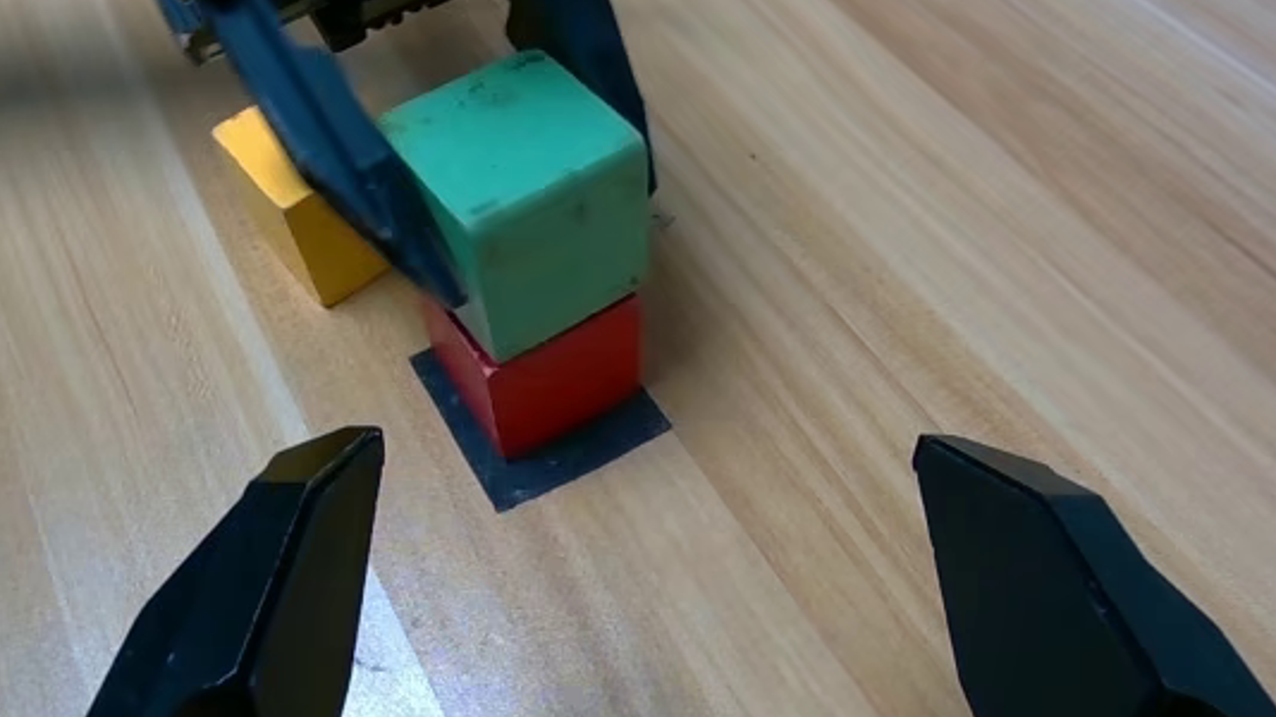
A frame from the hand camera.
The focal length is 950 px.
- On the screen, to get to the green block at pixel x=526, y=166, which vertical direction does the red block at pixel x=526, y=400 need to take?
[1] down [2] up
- [2] up
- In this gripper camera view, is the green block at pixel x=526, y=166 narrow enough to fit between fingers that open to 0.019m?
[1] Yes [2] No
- [2] No
